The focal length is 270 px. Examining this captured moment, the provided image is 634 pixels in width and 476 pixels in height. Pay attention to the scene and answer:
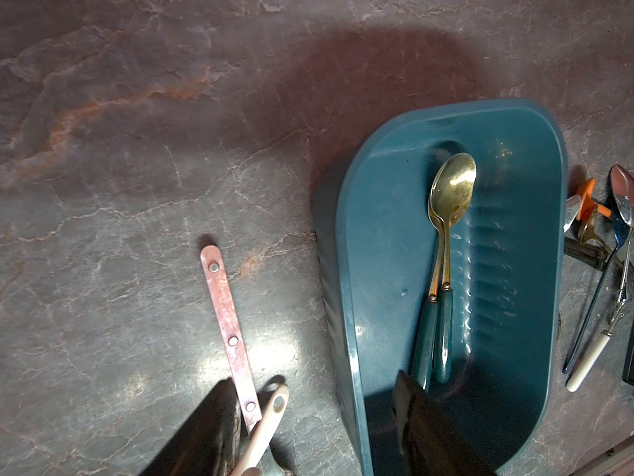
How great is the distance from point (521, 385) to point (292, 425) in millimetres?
191

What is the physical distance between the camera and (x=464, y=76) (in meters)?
0.21

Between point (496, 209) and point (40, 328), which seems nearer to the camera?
point (40, 328)

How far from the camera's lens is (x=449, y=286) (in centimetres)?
23.3

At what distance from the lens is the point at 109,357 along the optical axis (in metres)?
0.16

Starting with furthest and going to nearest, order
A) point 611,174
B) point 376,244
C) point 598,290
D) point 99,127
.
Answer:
point 598,290, point 611,174, point 376,244, point 99,127

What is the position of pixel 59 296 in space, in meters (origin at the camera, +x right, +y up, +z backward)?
(-0.136, -0.029, -0.143)

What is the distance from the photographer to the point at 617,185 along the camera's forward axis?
301 millimetres

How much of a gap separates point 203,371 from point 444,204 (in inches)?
8.17

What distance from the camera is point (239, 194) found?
16.7 centimetres

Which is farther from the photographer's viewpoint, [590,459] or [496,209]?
[590,459]

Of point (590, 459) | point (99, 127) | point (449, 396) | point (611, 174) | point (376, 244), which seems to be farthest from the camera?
point (590, 459)

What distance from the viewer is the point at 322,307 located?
201 millimetres

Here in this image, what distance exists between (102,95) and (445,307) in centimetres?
26.6

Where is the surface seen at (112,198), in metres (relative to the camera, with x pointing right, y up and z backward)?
(-0.108, 0.020, -0.144)

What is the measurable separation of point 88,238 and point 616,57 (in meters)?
0.47

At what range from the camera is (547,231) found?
187 millimetres

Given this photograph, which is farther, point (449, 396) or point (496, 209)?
point (449, 396)

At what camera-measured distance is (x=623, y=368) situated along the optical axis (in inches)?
15.88

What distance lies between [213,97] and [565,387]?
0.50 m

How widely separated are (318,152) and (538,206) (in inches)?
6.11

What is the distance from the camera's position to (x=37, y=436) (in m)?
0.15

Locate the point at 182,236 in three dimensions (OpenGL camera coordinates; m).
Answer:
(-0.079, 0.001, -0.160)
